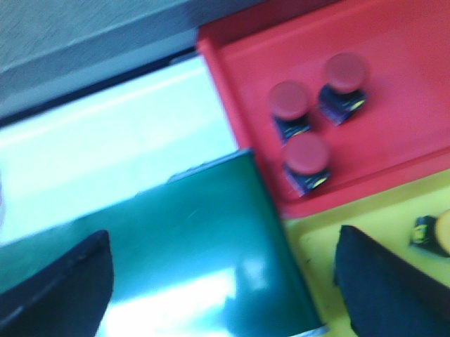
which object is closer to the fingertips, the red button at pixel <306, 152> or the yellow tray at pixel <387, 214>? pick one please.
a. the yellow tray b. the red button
b.
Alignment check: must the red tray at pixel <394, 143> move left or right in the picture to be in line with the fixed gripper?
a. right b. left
b.
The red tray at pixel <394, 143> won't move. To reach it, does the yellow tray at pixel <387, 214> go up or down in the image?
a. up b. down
a.
